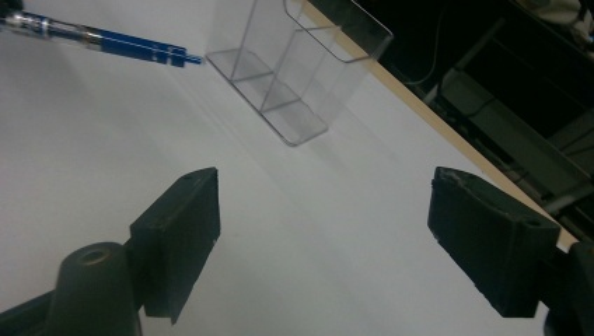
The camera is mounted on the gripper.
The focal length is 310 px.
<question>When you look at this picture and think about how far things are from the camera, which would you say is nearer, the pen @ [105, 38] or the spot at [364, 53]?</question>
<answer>the pen @ [105, 38]</answer>
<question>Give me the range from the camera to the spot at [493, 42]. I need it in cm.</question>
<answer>128.5 centimetres</answer>
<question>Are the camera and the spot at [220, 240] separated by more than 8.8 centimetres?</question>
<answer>yes</answer>
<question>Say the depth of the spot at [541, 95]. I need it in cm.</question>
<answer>126.5 centimetres</answer>
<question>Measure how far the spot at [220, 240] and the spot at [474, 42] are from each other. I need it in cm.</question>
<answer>155.6 centimetres</answer>
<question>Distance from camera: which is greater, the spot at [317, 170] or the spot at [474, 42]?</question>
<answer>the spot at [474, 42]</answer>
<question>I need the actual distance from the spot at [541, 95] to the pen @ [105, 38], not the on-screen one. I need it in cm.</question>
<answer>159.6 centimetres</answer>
